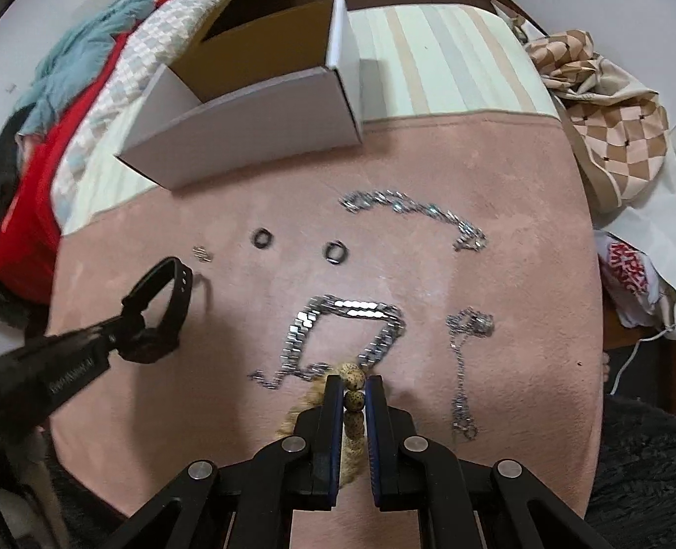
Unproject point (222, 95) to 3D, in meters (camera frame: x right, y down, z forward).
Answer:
(-0.124, -0.194, 0.268)

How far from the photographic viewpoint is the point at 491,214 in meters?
0.162

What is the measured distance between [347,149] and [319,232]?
0.066m

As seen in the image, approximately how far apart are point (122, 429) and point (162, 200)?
0.210 meters

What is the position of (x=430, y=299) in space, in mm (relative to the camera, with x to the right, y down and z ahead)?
(50, 13, 159)

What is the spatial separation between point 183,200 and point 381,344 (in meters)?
0.202

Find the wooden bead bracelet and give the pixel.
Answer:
(356, 400)

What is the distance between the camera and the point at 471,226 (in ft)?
0.536

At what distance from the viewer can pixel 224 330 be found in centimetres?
18.8

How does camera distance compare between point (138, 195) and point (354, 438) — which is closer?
point (354, 438)

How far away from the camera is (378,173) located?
0.189 m

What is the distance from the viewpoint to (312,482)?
60 millimetres

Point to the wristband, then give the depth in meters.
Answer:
[176, 292], 0.155 meters

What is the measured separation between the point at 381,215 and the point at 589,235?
137 mm

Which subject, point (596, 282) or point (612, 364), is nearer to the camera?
point (596, 282)

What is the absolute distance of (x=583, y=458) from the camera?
108 millimetres

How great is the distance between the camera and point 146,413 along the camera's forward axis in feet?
0.621

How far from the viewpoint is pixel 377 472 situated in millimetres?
64

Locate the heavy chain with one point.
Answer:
[345, 337]
